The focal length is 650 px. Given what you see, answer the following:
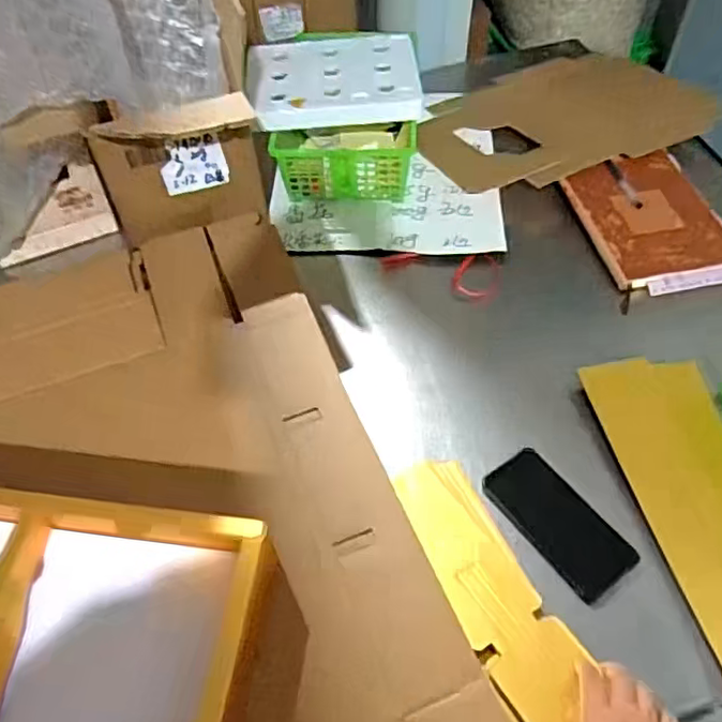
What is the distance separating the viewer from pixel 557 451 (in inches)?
29.14

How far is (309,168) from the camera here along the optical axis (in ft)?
3.059

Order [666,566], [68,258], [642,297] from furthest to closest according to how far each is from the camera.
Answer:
[68,258] > [642,297] > [666,566]

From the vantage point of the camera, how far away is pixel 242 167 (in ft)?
2.846

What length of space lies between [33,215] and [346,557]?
0.670 meters

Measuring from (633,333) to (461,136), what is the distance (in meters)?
0.435

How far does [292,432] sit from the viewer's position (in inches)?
25.97

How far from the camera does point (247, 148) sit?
851 millimetres

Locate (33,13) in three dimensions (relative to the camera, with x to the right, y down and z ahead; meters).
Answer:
(-0.392, -0.417, 0.782)

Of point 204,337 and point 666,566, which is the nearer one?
point 666,566

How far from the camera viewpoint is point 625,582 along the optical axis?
2.099ft

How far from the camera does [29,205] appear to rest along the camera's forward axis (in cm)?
90.3

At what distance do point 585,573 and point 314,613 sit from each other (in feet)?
0.914

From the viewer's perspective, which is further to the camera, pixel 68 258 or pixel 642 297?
pixel 68 258

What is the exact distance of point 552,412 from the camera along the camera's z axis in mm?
785

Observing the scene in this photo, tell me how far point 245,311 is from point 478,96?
619mm

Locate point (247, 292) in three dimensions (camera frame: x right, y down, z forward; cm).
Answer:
(-13.6, -8.2, 78.4)

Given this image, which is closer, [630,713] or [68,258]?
[630,713]

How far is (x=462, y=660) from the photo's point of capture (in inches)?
20.67

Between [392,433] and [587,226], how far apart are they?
0.423m

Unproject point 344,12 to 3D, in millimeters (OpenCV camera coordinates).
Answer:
(-31, -654, 1225)

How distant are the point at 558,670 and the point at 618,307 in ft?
1.533

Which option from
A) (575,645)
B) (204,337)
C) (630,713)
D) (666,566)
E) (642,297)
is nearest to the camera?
(630,713)
